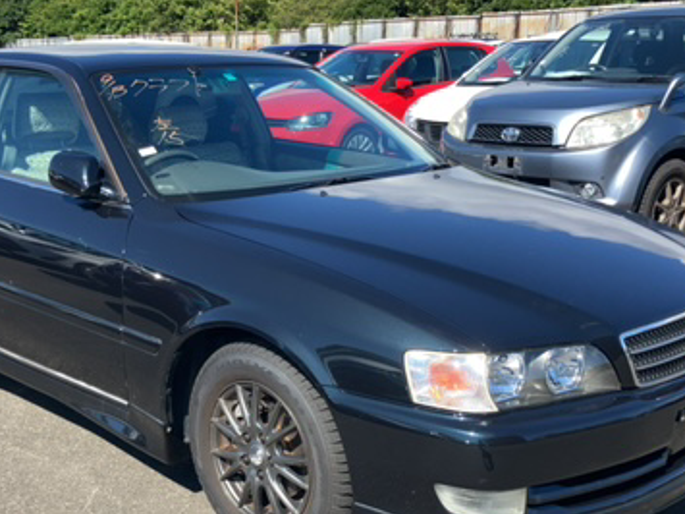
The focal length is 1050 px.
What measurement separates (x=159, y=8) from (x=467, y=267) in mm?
71386

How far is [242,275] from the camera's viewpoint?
327 centimetres

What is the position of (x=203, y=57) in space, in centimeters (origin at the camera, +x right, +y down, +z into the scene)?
(-60, -86, 457)

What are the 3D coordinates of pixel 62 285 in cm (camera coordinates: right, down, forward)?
(-104, 10, 385)

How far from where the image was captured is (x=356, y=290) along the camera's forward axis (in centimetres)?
306

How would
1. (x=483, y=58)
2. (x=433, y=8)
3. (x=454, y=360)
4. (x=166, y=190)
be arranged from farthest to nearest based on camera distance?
(x=433, y=8) > (x=483, y=58) > (x=166, y=190) > (x=454, y=360)

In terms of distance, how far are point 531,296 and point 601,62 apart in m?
5.86

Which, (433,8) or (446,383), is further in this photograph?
(433,8)

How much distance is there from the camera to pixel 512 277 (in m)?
3.20

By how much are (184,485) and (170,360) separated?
69cm

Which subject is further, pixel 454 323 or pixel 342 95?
pixel 342 95

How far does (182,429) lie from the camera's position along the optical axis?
11.8ft

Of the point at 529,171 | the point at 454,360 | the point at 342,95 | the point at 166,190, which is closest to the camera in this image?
the point at 454,360

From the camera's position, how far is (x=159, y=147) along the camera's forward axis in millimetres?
3952

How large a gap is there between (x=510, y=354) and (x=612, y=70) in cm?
598

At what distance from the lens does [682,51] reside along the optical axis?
8.25m

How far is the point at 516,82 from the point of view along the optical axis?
8.84 meters

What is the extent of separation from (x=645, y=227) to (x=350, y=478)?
1.69 metres

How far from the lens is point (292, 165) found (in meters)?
4.27

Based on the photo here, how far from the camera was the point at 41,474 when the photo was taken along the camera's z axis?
399 centimetres

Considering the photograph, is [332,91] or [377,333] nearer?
[377,333]

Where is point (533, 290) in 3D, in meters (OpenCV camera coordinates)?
(0.56, 0.10, 3.13)

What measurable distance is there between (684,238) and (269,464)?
1843mm
